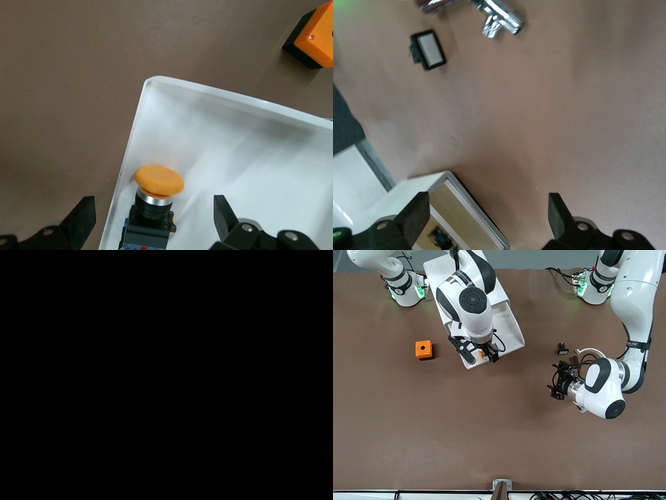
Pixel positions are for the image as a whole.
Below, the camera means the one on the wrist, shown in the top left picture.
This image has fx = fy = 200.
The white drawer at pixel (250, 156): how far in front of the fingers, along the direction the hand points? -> 1.2cm or so.
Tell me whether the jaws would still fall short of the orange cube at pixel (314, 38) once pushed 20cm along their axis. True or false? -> False.
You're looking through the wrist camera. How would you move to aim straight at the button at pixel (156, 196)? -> Approximately 0.2cm right and 0.9cm up.
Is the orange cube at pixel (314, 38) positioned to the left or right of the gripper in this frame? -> I'm going with right.
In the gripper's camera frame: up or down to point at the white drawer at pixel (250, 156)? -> It's up.
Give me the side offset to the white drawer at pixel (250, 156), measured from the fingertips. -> Something like 8.2cm right.
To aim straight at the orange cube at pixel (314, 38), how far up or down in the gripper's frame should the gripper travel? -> Estimate: 17.8cm up.
